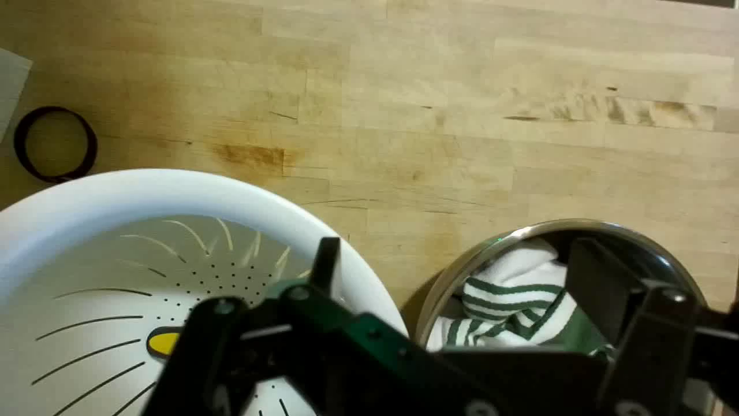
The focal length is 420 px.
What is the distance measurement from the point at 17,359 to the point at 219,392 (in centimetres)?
26.1

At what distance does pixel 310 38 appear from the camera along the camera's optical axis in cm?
36.0

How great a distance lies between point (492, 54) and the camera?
377 millimetres

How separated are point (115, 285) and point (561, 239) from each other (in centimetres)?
33.0

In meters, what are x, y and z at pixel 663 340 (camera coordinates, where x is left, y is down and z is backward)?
(-0.061, 0.028, -0.090)

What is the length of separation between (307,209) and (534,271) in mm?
190

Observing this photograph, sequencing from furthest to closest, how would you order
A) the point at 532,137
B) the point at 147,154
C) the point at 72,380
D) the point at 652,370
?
the point at 532,137 > the point at 147,154 > the point at 72,380 > the point at 652,370

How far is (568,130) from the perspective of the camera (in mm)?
389

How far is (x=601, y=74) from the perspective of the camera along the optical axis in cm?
38.9

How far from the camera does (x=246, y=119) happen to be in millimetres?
359

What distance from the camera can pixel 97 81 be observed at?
0.346 metres

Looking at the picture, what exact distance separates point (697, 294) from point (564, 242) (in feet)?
0.293

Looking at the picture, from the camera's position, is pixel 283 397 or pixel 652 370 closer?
pixel 652 370

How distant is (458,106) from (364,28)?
0.106 meters

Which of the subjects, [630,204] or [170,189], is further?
[630,204]

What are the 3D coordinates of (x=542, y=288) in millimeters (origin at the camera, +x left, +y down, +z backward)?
(-120, 55, -300)

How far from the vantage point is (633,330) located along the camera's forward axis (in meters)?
0.093

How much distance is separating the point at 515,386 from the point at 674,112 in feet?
1.388

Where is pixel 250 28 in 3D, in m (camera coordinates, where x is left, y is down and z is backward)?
(0.102, -0.152, -0.355)

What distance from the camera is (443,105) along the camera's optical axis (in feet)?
1.232

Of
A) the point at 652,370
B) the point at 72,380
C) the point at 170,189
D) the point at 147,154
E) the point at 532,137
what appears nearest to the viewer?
the point at 652,370

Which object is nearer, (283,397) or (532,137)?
(283,397)

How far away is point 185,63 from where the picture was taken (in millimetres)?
352
